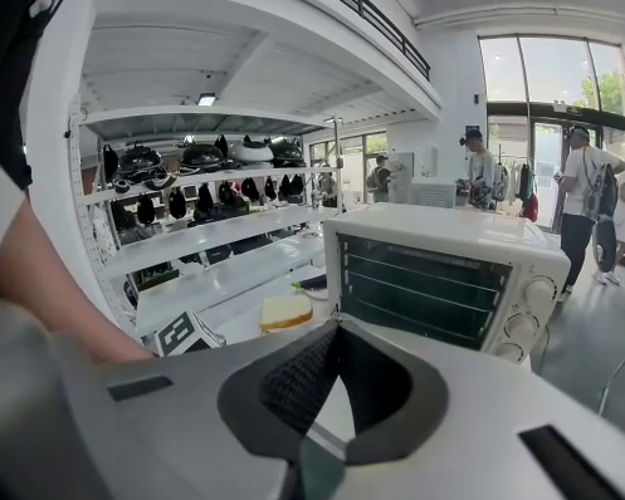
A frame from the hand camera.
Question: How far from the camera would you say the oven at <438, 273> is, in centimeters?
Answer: 28.3 cm.

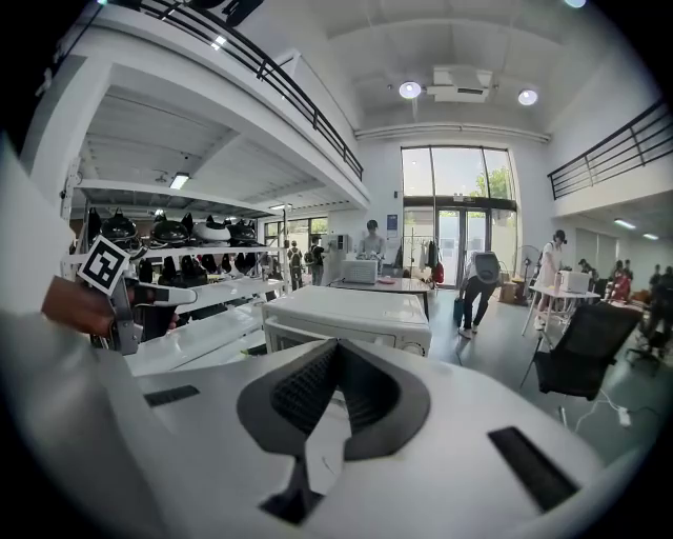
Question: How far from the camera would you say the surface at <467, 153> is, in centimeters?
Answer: 344.8 cm.

